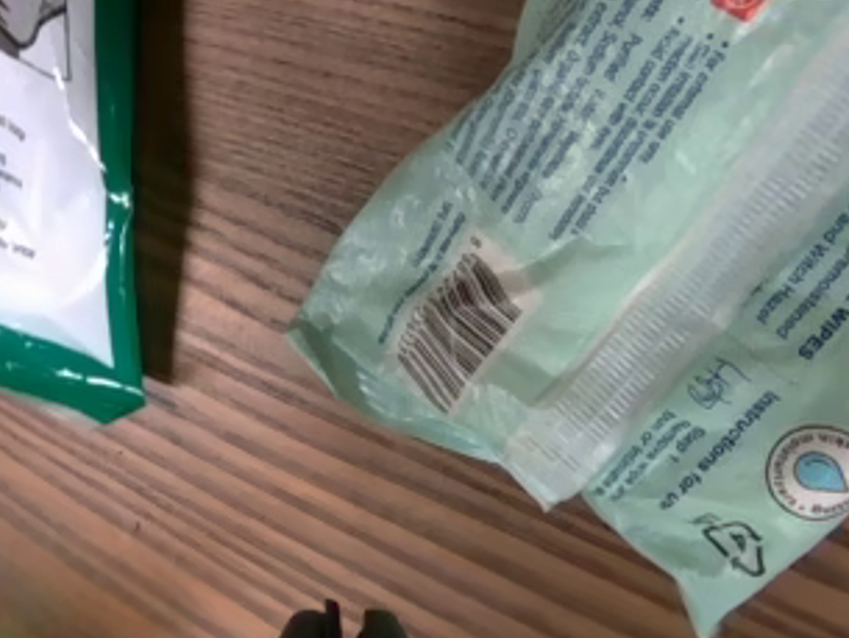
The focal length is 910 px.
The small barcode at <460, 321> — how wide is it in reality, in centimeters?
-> 1.3 cm
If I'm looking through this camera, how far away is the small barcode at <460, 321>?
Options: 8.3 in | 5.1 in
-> 5.1 in
